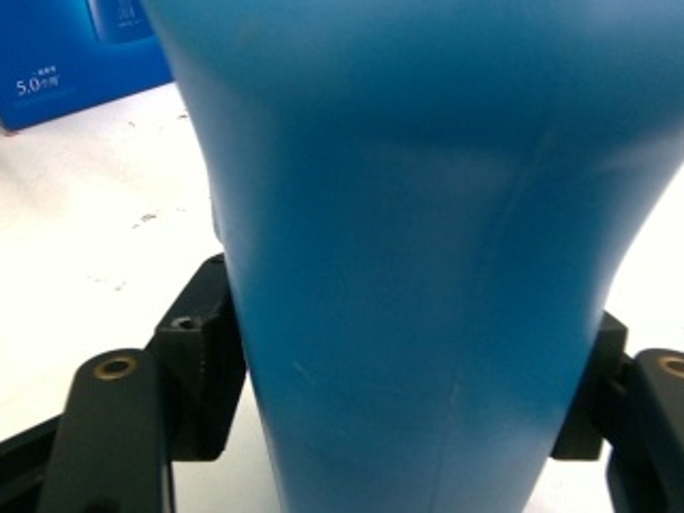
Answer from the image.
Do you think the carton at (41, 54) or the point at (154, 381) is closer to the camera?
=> The point at (154, 381).
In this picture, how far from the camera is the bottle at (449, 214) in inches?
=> Approx. 1.8 inches.
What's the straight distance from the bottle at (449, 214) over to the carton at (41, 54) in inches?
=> Approx. 16.7 inches.
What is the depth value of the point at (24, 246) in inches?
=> Approx. 9.9 inches.
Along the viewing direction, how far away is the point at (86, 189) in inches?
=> Approx. 11.7 inches.
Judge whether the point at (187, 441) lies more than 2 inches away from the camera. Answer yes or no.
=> Yes.
